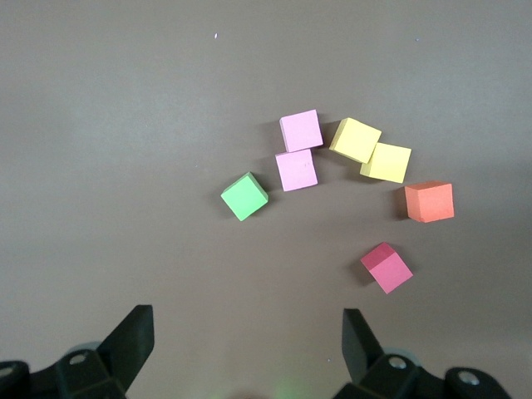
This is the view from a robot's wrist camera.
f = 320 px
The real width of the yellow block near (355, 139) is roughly 3in.
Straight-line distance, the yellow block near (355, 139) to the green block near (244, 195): 8in.
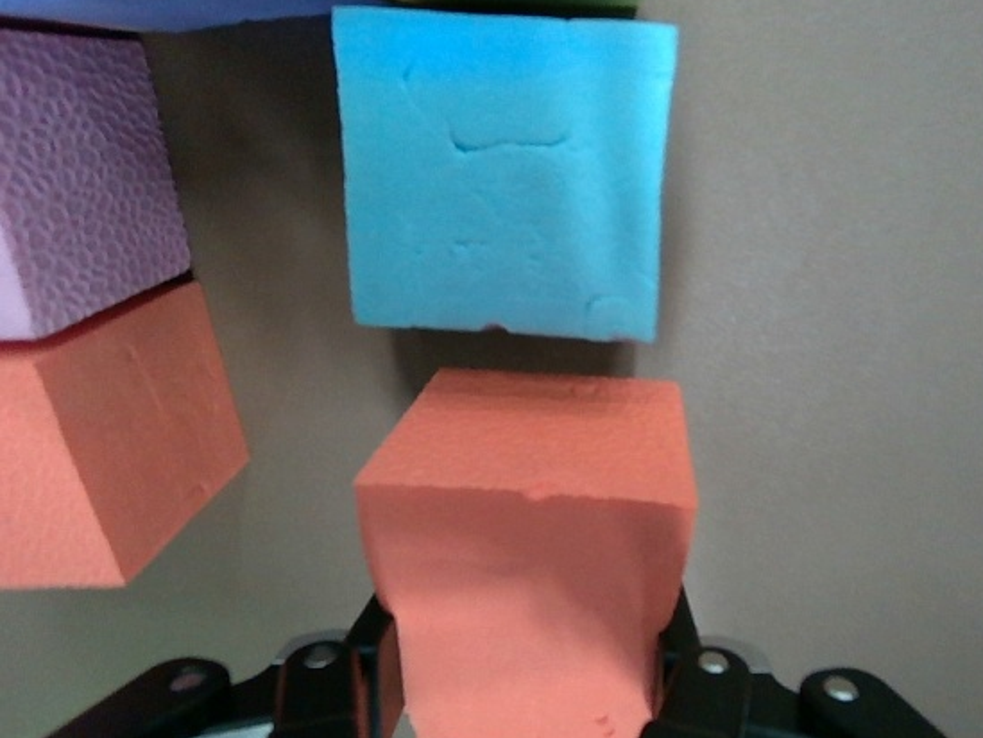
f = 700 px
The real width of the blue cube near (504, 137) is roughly 2in.
